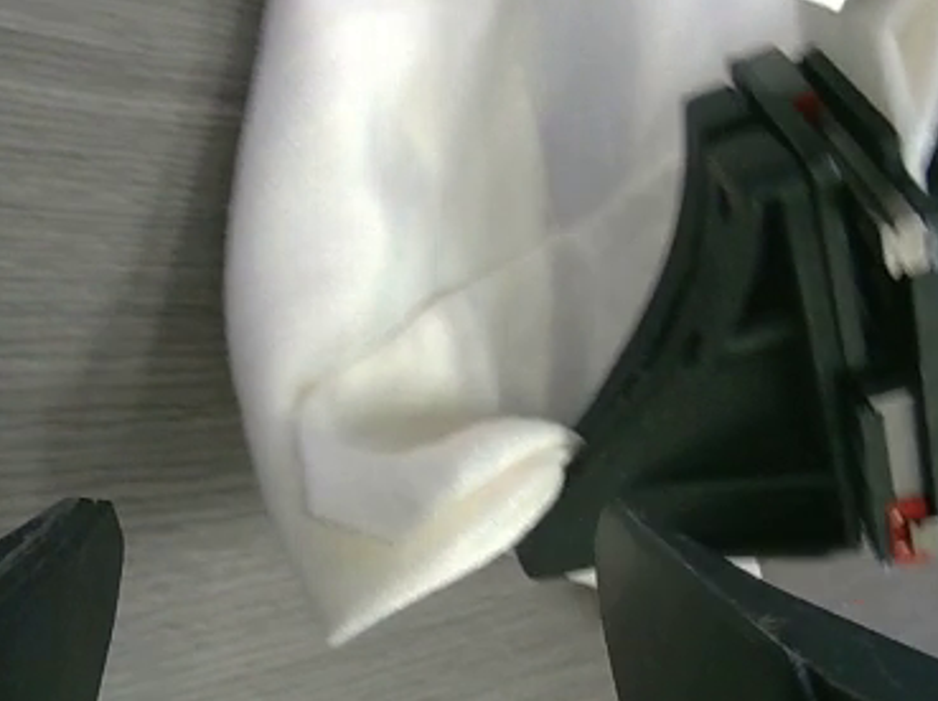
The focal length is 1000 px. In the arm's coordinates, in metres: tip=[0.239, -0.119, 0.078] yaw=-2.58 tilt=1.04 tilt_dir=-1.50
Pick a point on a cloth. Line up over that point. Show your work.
Cloth: at (486, 54)
Where the gripper would land: (148, 489)
Offset right in the picture ~ 0.086 m
Offset up in the picture ~ 0.103 m
Picture right, in the arm's axes = (cos(yaw), sin(yaw)) = (cos(-2.58), sin(-2.58)) = (-0.846, -0.533)
Picture up, in the arm's axes = (-sin(yaw), cos(yaw)) = (0.533, -0.846)
Move = offset right * picture right + offset up * picture up = 0.086 * (-0.846, -0.533) + 0.103 * (0.533, -0.846) = (-0.018, -0.133) m
New position = tip + move = (0.239, -0.119) + (-0.018, -0.133) = (0.221, -0.252) m
Distance to move = sqrt((-0.018)**2 + (-0.133)**2) = 0.134 m
Lined up before moving (within 0.02 m)? 0.134 >= 0.02, so no
